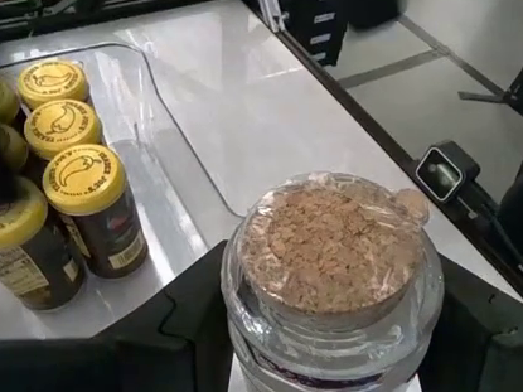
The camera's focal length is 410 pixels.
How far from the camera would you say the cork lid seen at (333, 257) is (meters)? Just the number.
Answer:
0.068
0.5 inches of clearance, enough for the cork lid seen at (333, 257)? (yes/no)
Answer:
No.
